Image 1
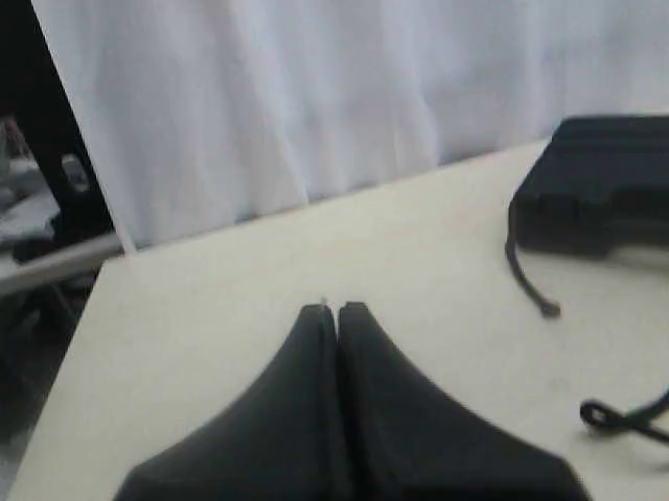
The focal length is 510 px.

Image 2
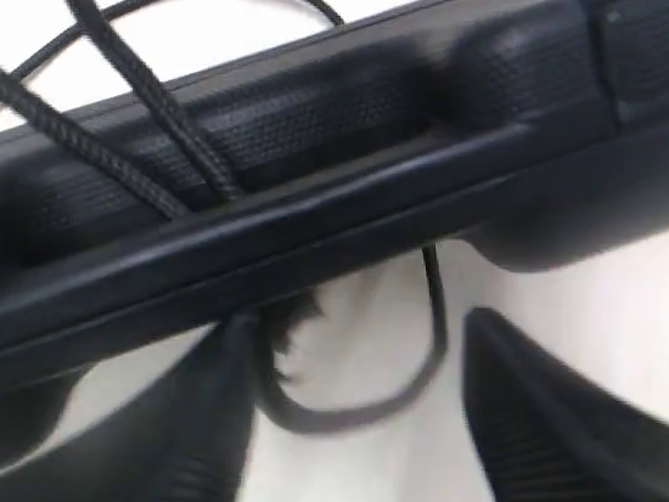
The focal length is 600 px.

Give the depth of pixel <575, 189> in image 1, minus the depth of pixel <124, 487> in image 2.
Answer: 0.383m
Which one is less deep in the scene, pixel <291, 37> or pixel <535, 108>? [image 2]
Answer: pixel <535, 108>
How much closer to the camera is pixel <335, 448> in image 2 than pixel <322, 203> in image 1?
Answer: 0.388m
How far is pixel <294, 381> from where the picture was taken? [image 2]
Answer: 0.305m
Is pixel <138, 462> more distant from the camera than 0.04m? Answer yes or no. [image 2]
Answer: yes
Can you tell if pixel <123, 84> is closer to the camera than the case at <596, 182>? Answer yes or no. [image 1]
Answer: no
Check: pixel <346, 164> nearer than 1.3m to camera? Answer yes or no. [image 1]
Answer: yes
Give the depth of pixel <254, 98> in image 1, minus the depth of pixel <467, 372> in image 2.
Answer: 0.483m
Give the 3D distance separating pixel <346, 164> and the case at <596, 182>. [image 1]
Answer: 0.311m
